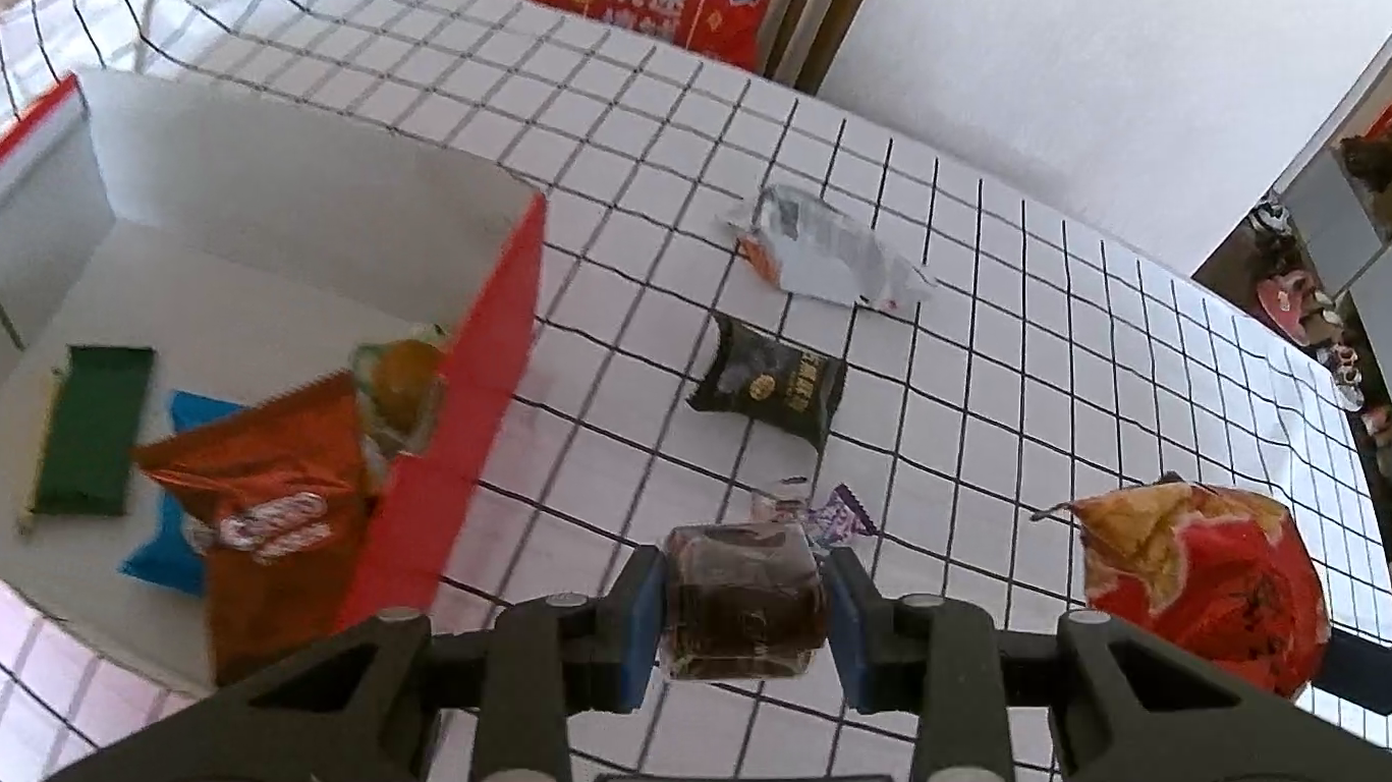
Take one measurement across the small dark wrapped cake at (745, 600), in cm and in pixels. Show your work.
True size ≈ 2.9 cm
Edge pixels: (745, 522), (745, 677)
Size in the image = 677 − 522 = 155 px
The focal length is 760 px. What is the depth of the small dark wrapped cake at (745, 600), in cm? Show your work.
Depth = focal length × true size ÷ size in the image = 760 × 2.9 ÷ 155 = 14.2 cm
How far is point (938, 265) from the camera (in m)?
0.491
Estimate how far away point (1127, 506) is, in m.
0.170
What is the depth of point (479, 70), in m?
0.477
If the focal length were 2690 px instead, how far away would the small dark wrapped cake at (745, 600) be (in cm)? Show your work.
Depth = focal length × true size ÷ size in the image = 2690 × 2.9 ÷ 155 = 50.3 cm
